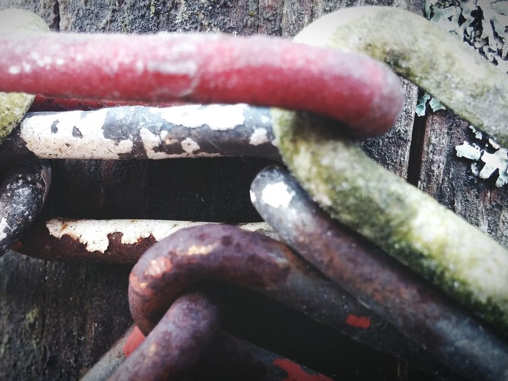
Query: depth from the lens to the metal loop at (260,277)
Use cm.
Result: approximately 5.8 centimeters
